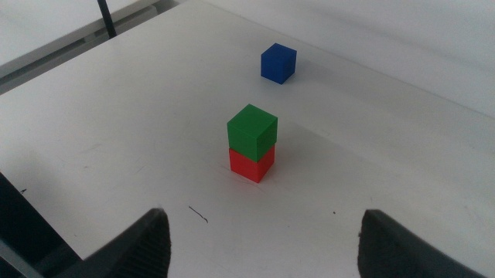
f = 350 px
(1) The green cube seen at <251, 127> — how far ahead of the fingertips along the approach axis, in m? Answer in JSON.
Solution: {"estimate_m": 0.341}
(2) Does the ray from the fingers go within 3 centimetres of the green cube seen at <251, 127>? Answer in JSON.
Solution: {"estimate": false}
